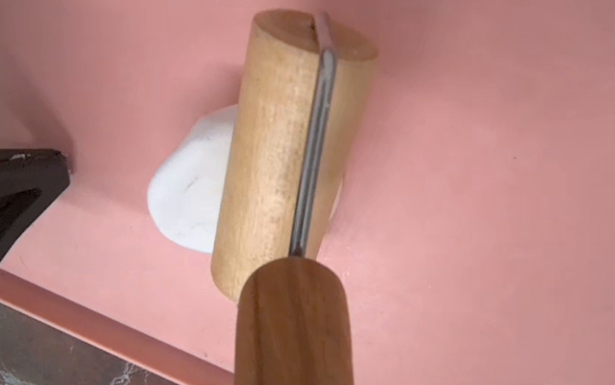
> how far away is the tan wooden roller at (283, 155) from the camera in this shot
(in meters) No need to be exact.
Depth: 0.15 m.
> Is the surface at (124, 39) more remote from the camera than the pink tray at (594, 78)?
Yes.
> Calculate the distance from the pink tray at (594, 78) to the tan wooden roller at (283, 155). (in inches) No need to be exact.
roughly 4 in
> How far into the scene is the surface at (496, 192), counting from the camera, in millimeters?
The surface at (496, 192) sits about 194 mm away.
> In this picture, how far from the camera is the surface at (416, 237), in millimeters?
I'd say 208 mm.
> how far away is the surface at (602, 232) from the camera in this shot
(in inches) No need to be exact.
Somewhere near 8 in.
